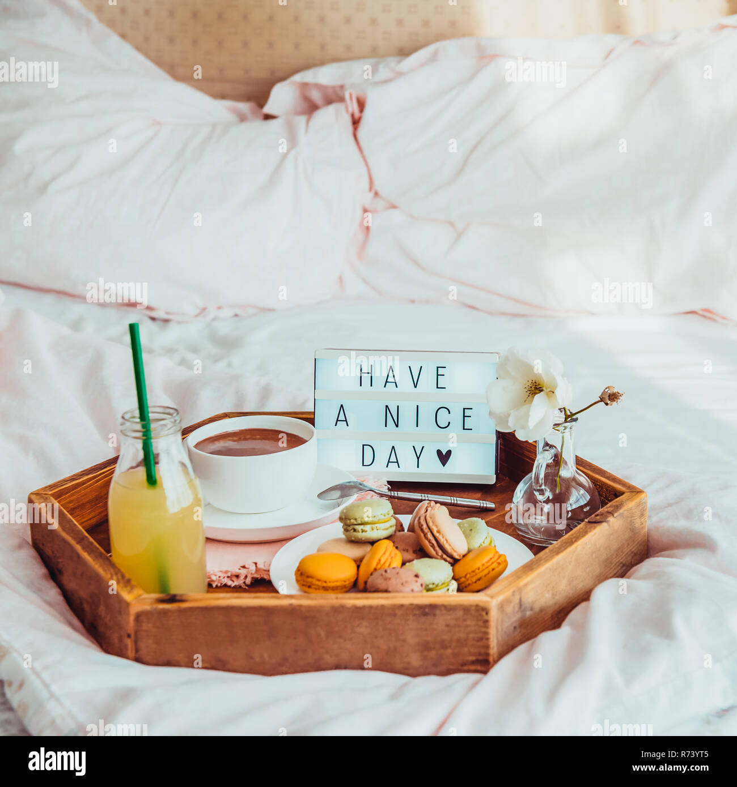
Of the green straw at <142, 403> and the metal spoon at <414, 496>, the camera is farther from the metal spoon.
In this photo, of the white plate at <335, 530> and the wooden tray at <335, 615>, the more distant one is the white plate.
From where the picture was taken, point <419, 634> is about 82 centimetres away.
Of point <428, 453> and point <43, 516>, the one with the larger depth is point <428, 453>.
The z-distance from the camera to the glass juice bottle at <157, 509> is 84 centimetres.
